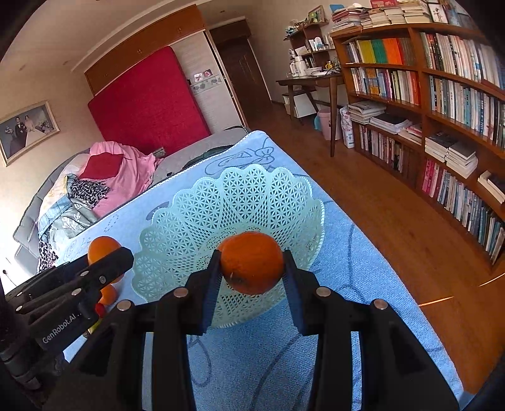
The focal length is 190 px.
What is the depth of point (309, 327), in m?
0.06
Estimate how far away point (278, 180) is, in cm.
23.8
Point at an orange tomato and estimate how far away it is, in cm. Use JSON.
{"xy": [109, 294], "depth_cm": 21.9}
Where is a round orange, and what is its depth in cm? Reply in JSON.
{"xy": [251, 257], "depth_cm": 9.7}
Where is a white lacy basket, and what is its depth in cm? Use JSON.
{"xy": [251, 199], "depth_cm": 26.5}
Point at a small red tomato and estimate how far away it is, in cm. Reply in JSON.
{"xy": [100, 310], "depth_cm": 20.3}
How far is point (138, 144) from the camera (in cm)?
272.1
